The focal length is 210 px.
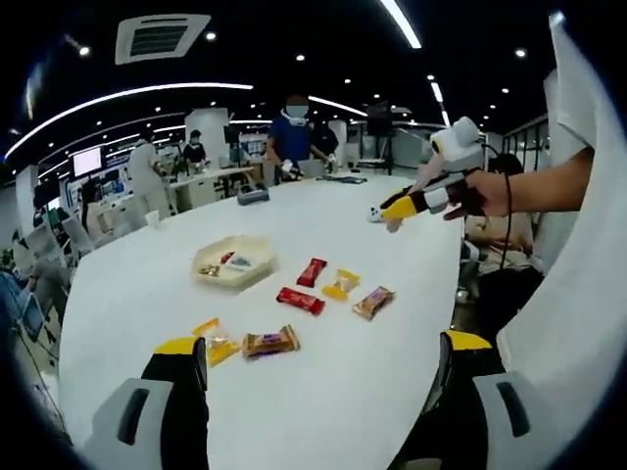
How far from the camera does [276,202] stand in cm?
99.8

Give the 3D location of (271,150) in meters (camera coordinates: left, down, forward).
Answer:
(0.392, -0.752, 1.587)

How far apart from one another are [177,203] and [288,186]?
228.7cm

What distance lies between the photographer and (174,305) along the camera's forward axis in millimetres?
331

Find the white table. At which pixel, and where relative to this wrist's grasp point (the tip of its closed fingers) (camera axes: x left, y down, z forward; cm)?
(392, 392), offset (-9.4, 13.8, 7.1)

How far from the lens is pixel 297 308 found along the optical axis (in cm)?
34.6

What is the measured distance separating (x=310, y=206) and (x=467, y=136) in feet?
2.483

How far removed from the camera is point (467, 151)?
211 millimetres

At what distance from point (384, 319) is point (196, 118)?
20.780 feet

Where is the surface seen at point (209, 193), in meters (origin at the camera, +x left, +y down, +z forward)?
(1.547, -0.665, 2.588)

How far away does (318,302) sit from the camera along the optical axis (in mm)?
348

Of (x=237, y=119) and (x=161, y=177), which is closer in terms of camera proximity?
(x=161, y=177)

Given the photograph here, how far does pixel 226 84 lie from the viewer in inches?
119.00

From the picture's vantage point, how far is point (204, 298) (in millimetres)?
360

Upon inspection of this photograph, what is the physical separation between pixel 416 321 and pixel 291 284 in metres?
0.250

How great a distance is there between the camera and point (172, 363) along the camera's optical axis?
6.0 centimetres

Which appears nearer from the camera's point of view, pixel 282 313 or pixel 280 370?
pixel 280 370

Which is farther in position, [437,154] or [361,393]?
[437,154]
